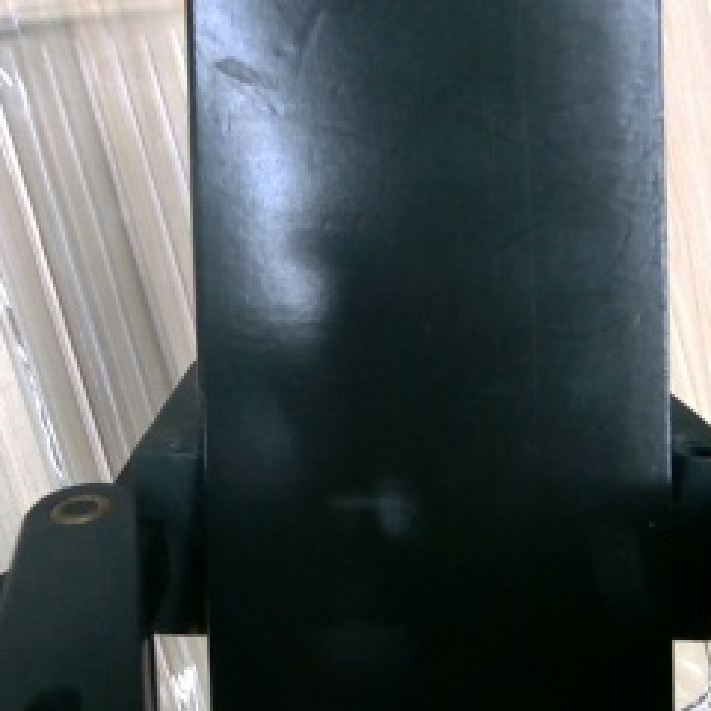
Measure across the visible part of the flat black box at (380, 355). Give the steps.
True span ≈ 5.0 cm
Edges: (199, 359), (664, 351)
Span in pixels = √((664 − 199)² + (359 − 351)²) = 465 px
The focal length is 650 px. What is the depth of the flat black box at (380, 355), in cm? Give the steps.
Distance = focal length × true span ÷ span in pixels = 650 × 5.0 ÷ 465 = 7.0 cm
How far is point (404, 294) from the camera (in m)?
0.068
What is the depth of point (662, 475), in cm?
6.8
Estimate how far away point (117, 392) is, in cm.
21.2
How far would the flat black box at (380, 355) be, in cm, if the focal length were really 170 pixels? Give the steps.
Distance = focal length × true span ÷ span in pixels = 170 × 5.0 ÷ 465 = 1.8 cm
